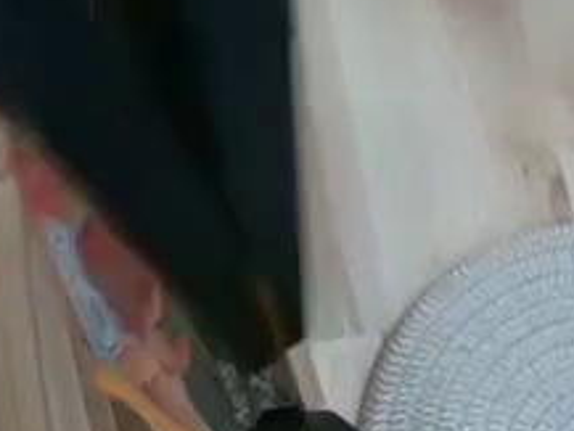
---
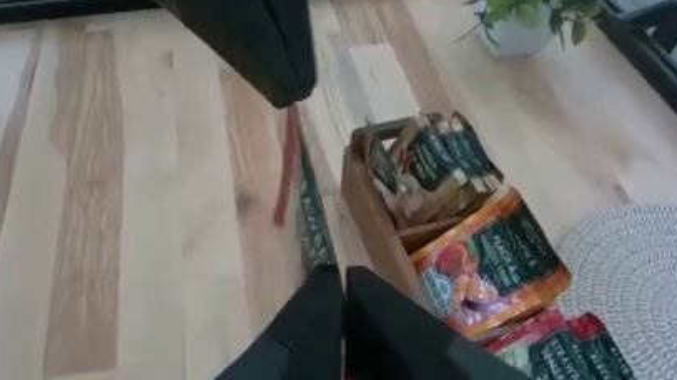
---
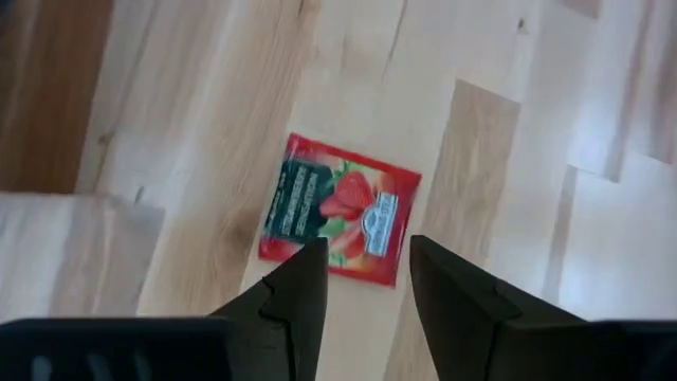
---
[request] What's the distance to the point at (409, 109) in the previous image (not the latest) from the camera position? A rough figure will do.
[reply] approximately 493 millimeters
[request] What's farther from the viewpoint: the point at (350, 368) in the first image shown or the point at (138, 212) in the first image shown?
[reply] the point at (350, 368) in the first image shown
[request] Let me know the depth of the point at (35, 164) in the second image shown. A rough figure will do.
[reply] approximately 424 millimeters
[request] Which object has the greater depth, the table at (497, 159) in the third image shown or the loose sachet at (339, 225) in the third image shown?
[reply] the table
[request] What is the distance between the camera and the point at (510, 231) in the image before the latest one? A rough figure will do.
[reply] approximately 332 millimeters
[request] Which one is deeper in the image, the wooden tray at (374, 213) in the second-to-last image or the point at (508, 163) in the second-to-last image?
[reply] the point at (508, 163) in the second-to-last image
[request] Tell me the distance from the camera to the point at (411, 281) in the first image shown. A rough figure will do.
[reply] approximately 359 millimeters
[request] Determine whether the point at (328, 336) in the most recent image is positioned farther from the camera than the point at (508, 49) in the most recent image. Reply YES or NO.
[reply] NO
